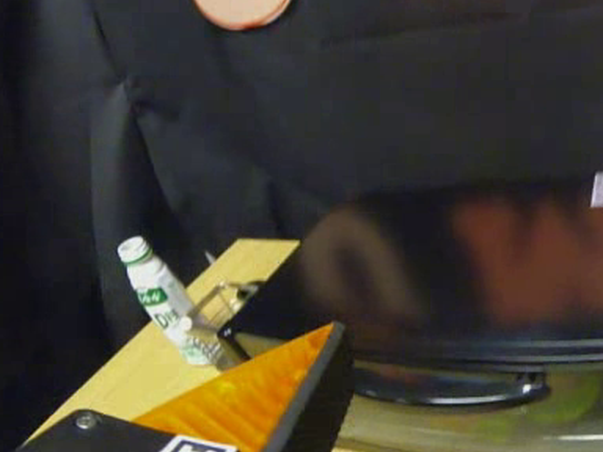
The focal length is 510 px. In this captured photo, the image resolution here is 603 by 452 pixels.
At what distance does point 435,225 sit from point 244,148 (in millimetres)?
642

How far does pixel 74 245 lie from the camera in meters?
1.024

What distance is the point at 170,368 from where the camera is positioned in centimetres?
61.4

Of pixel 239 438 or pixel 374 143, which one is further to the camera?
pixel 374 143

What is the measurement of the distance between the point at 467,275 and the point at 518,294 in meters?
0.039

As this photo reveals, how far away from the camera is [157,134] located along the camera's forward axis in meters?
1.034

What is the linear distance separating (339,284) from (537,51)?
44.1 centimetres

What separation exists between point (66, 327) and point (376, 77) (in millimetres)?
857

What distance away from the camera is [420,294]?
302mm

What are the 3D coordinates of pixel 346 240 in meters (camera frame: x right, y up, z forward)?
(0.033, -0.013, 0.385)

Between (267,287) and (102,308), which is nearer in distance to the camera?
(267,287)

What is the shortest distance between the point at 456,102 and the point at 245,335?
1.614 ft

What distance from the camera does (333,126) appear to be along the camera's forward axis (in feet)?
2.613

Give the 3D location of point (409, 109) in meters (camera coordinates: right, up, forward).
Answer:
(0.150, 0.190, 0.702)

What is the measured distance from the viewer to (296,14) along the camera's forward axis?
0.713 m

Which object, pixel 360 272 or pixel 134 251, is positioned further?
pixel 134 251

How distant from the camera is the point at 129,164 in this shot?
1045 millimetres

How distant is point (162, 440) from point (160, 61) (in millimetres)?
967

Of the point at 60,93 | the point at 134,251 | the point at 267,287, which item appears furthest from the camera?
the point at 60,93

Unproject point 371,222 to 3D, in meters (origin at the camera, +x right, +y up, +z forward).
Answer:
(0.053, 0.003, 0.396)

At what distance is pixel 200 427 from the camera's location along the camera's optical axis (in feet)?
0.360

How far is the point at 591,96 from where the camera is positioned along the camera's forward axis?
542 millimetres

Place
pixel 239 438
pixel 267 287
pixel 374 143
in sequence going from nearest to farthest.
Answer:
pixel 239 438 < pixel 267 287 < pixel 374 143
